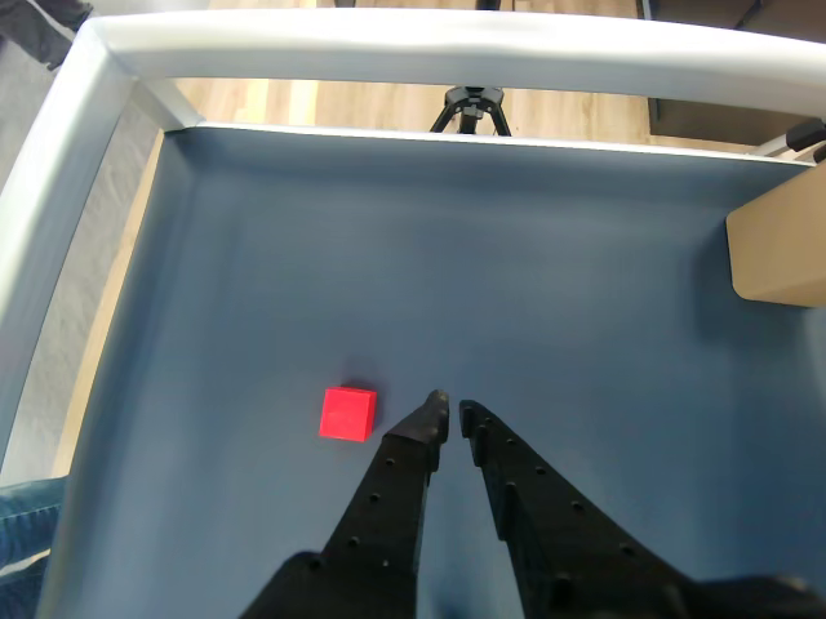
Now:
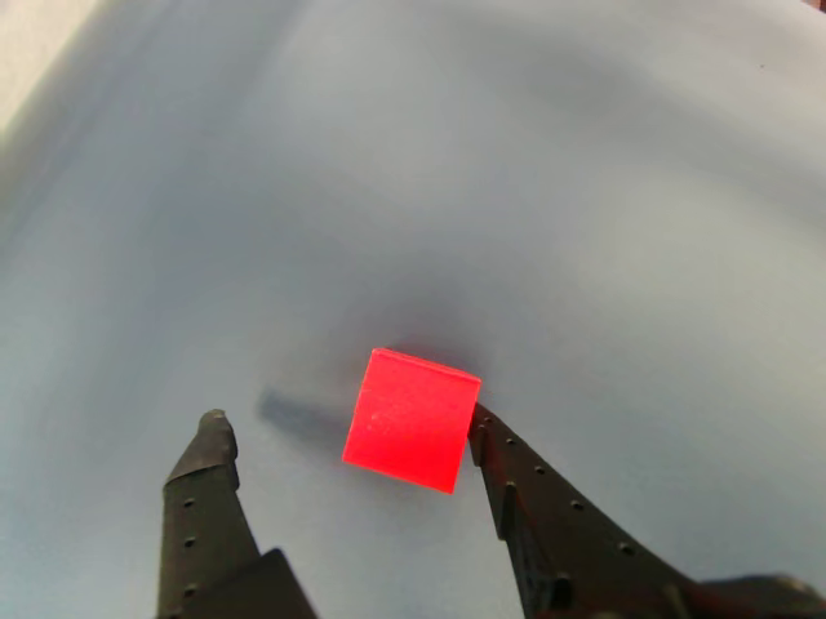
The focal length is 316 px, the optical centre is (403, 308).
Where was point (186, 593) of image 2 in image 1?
on the gripper
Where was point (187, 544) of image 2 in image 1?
on the gripper
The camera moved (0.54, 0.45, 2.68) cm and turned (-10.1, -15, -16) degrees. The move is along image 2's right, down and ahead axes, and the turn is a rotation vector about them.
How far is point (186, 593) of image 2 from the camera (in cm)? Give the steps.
In image 1: it moves with the camera, so can't triangulate
Depth by eye ~ 5.8 cm
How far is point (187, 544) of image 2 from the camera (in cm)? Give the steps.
In image 1: it moves with the camera, so can't triangulate
Depth by eye ~ 6.8 cm
